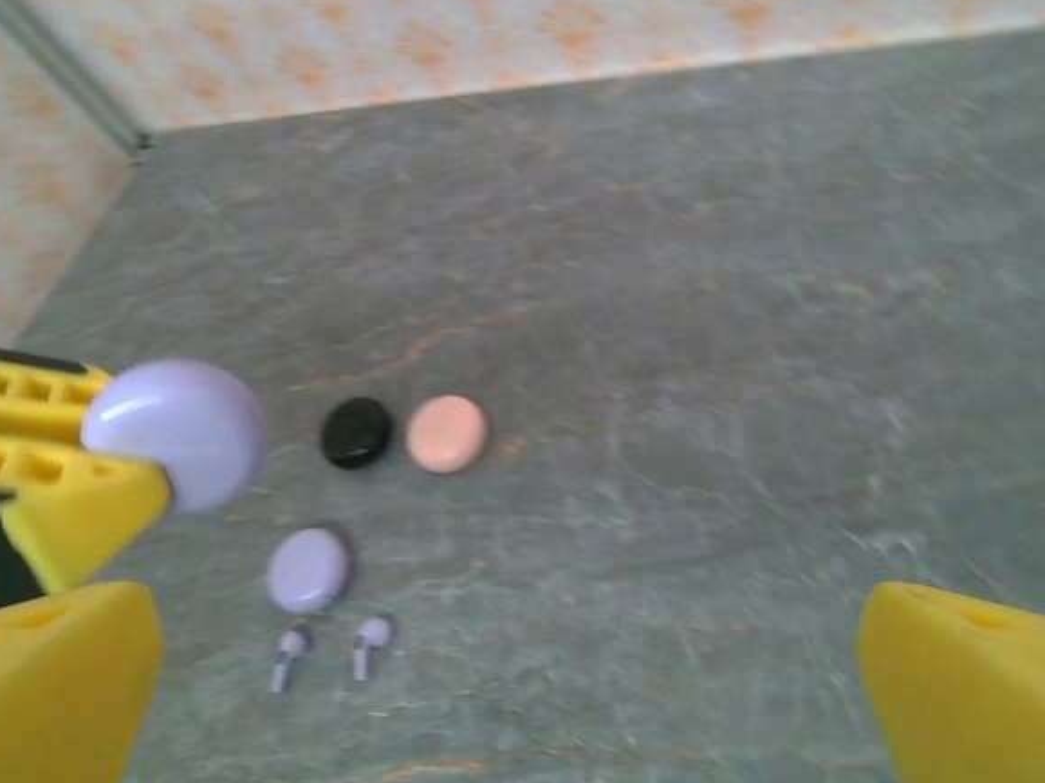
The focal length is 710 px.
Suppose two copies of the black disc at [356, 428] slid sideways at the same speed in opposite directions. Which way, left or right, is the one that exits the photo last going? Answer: right
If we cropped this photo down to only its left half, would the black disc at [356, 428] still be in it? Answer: yes
